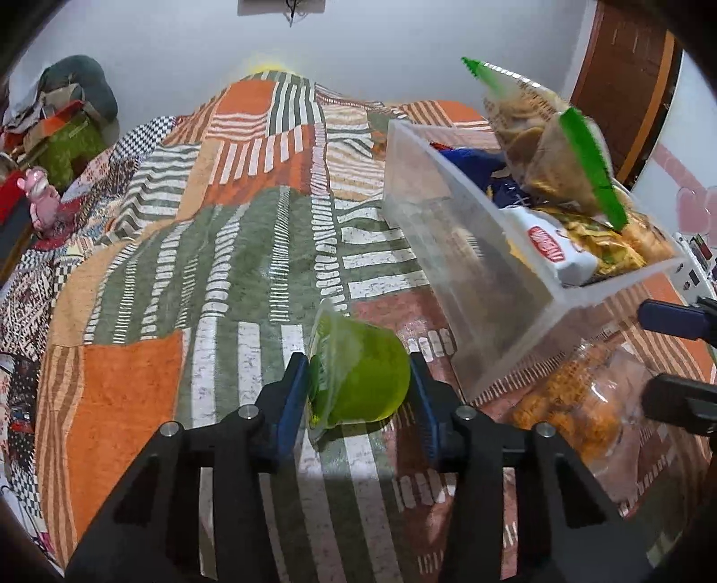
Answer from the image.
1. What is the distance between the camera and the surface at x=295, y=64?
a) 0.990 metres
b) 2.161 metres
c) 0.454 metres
a)
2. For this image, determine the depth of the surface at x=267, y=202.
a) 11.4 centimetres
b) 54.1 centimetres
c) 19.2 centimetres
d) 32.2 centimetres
c)
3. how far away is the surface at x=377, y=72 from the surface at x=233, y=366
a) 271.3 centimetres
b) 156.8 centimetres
b)
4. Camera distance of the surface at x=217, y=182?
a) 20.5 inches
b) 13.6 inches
b)
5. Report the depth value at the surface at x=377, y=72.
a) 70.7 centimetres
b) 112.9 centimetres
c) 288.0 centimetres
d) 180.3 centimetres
b)
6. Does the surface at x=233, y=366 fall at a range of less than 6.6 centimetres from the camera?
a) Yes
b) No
b)
